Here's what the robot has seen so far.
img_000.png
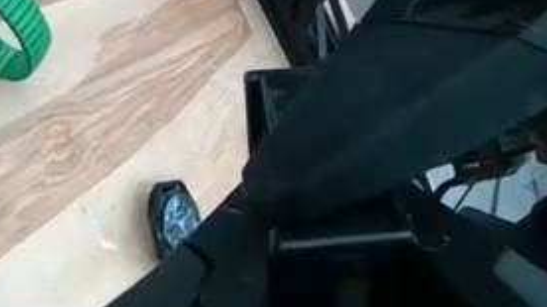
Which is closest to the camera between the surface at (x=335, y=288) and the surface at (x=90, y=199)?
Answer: surface at (x=335, y=288)
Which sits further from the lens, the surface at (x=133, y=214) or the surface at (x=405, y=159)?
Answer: surface at (x=133, y=214)
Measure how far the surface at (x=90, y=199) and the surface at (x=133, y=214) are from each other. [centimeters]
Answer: 2.9
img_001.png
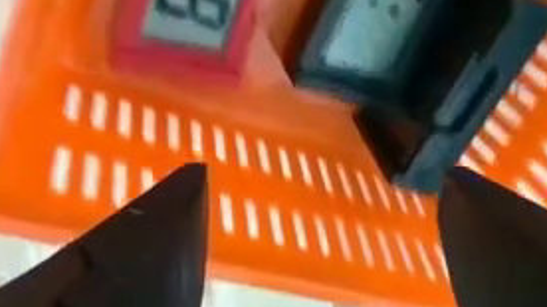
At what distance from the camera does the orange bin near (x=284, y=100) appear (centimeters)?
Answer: 19.2
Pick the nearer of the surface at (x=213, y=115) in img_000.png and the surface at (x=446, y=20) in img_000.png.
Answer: surface at (x=446, y=20) in img_000.png
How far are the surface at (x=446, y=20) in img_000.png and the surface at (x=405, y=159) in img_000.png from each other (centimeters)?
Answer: 2.4
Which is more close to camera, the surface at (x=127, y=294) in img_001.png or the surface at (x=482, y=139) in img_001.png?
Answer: surface at (x=127, y=294) in img_001.png
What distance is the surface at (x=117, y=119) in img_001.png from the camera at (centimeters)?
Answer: 16.7
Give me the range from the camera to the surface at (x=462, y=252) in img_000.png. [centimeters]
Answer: 7.6
